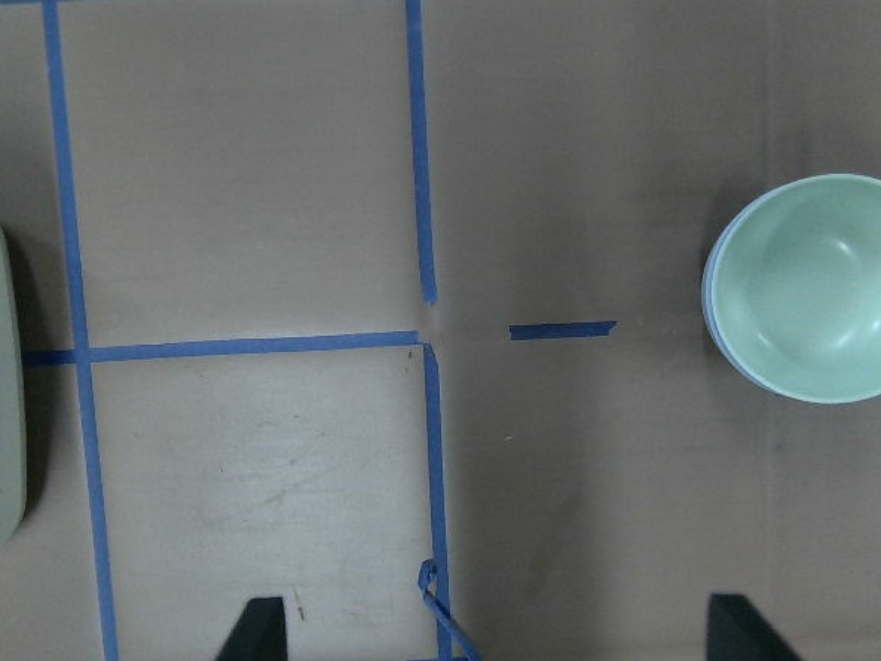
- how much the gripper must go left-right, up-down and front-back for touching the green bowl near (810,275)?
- right 0.236m; up 0.079m; forward 0.319m
